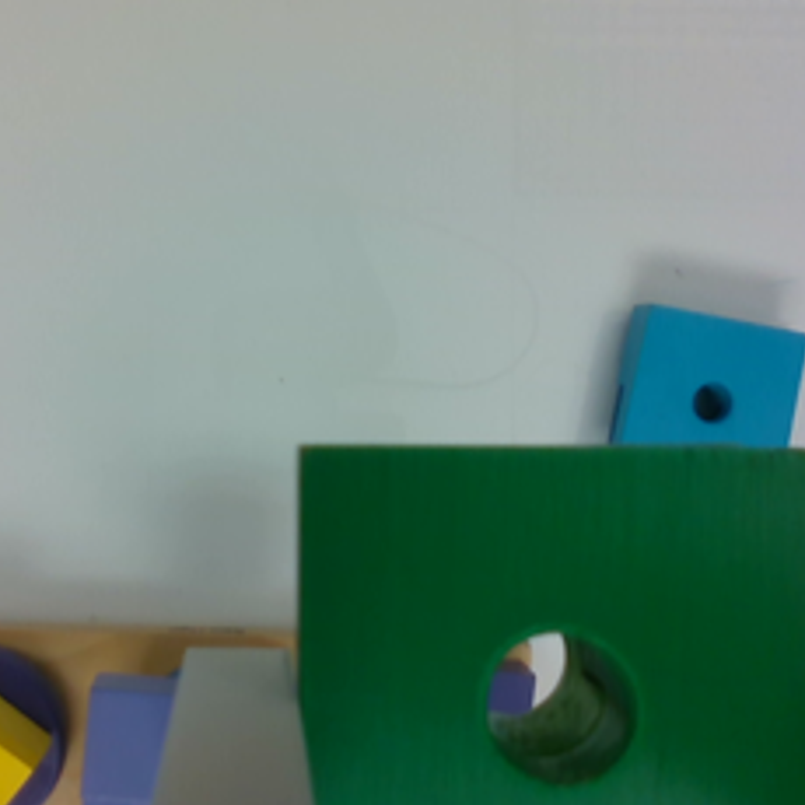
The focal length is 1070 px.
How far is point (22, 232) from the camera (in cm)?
45.7
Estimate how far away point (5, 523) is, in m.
0.461
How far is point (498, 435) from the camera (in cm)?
46.6
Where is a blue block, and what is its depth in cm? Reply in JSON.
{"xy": [701, 376], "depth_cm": 44.2}
